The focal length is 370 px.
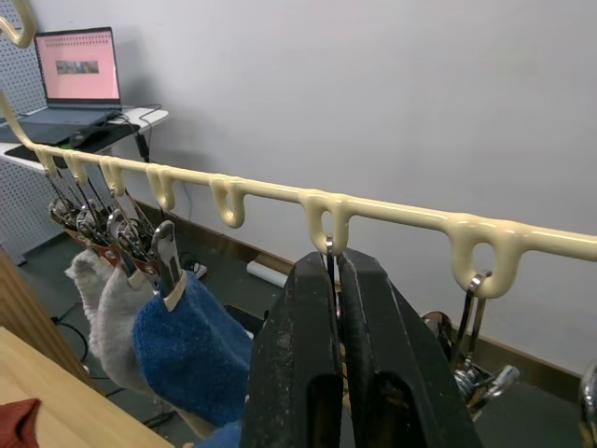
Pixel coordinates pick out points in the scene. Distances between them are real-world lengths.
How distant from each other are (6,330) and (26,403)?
0.471 ft

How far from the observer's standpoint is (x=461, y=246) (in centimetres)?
9.2

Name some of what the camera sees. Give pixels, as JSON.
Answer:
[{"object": "clip hanger", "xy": [281, 191]}]

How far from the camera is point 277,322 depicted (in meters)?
0.071

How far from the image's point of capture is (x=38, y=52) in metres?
1.176

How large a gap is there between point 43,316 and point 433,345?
22.96 inches

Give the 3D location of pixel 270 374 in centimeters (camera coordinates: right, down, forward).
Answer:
(-0.5, 2.6, 6.1)

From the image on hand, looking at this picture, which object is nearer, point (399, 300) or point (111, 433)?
point (399, 300)

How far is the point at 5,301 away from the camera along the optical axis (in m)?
0.451

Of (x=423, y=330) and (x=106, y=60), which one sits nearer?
(x=423, y=330)

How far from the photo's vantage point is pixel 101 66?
110.0 cm

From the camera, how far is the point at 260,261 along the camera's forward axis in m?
1.369

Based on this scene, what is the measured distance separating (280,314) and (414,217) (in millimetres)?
45

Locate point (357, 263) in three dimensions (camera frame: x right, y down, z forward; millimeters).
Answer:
(14, 10, 87)

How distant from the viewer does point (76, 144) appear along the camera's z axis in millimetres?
925

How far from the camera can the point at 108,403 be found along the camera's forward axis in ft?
1.097

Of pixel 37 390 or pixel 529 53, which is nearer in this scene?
pixel 37 390

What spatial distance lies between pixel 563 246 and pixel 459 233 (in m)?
0.022
